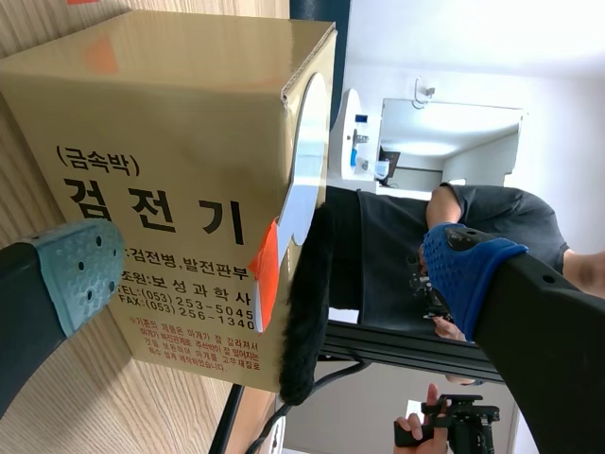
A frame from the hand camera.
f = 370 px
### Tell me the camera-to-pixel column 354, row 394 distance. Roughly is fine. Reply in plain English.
9 feet, roughly.

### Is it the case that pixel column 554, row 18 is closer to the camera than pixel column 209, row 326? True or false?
false

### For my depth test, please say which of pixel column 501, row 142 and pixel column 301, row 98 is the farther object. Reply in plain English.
I'd go with pixel column 501, row 142.

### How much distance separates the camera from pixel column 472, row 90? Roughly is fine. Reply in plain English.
Somewhere near 8 feet.

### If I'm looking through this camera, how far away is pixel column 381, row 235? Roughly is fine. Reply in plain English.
3 feet.

